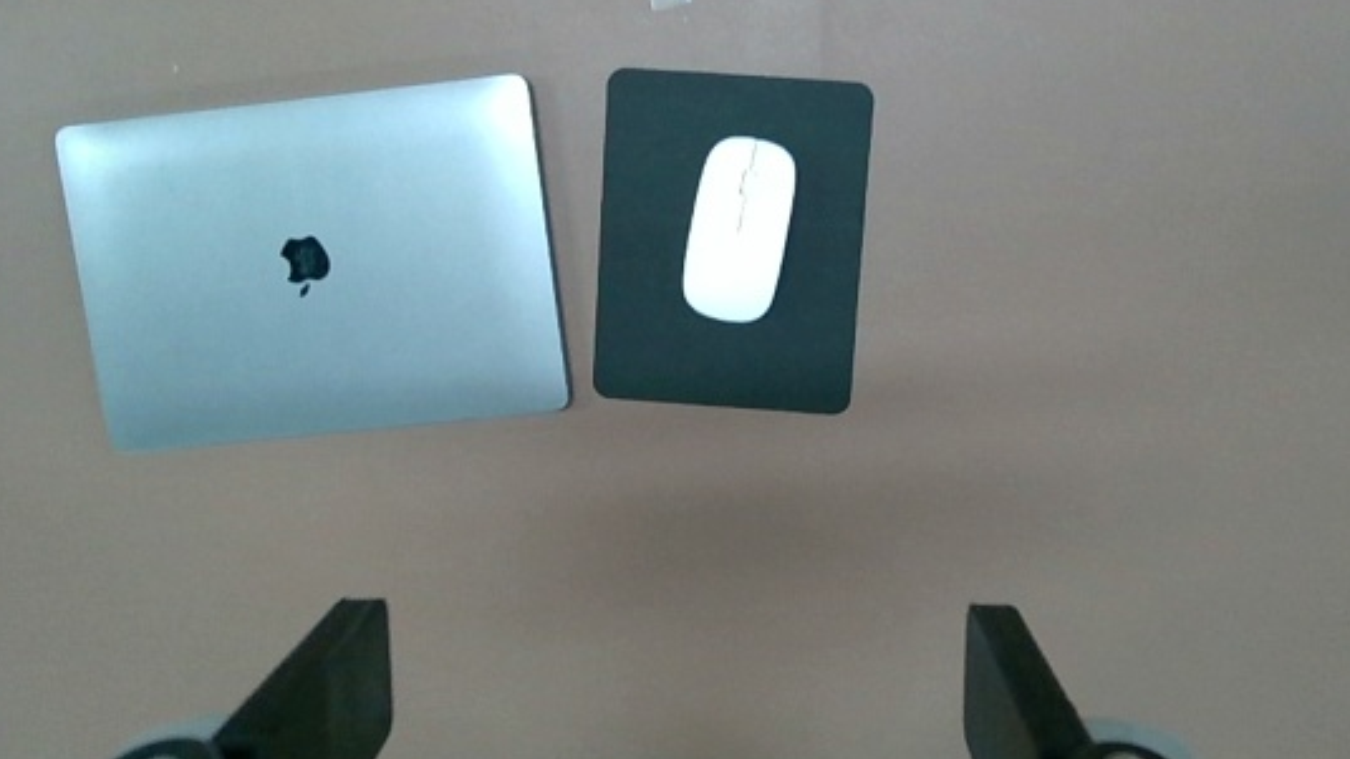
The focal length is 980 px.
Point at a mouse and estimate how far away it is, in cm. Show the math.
Location: (748, 172)
Opposite edges: (720, 321), (757, 141)
Size in pixels = √((757 − 720)² + (321 − 141)²) = 184 px
Actual size ≈ 11.4 cm
Distance = focal length × actual size ÷ size in pixels = 980 × 11.4 ÷ 184 = 60.7 cm
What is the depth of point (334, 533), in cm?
64.1
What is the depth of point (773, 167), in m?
0.599
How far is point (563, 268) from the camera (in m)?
0.615
